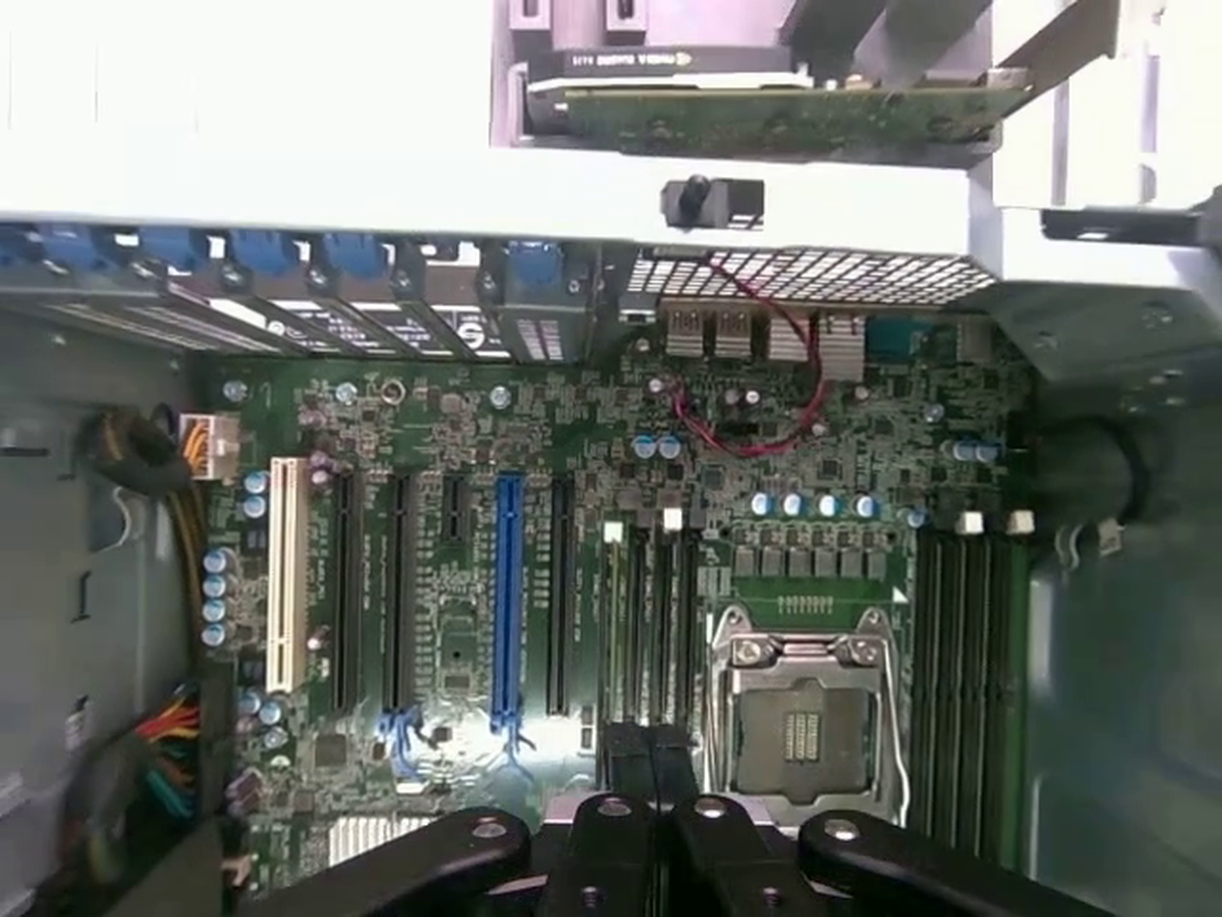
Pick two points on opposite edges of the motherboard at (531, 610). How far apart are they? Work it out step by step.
Physical size ≈ 27.4 cm
Edges: (202, 628), (915, 590)
Size in pixels = √((915 − 202)² + (628 − 590)²) = 714 px
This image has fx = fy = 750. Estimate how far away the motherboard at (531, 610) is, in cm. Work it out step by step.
Distance = focal length × physical size / size in pixels = 750 × 27.4 / 714 = 28.8 cm
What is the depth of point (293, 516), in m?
0.272
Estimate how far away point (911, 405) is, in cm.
29.8
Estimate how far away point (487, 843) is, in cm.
8.9
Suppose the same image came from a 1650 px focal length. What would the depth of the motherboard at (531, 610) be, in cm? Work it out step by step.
Distance = focal length × physical size / size in pixels = 1650 × 27.4 / 714 = 63.3 cm
